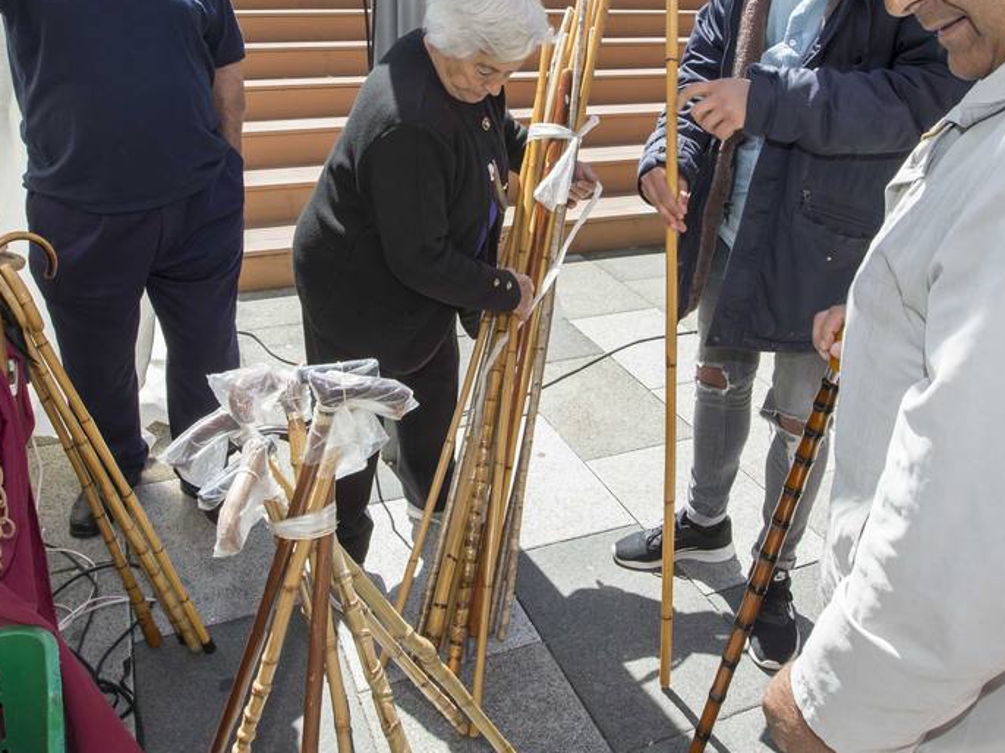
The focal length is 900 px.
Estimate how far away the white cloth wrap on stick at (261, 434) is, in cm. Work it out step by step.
Opposite edges: (191, 485), (375, 361)
Actual size ~ 28.6 cm
Apparent size = sqrt((375 - 191)**2 + (485 - 361)**2) = 222 px
Distance = focal length * actual size / apparent size = 900 * 28.6 / 222 = 115.9 cm
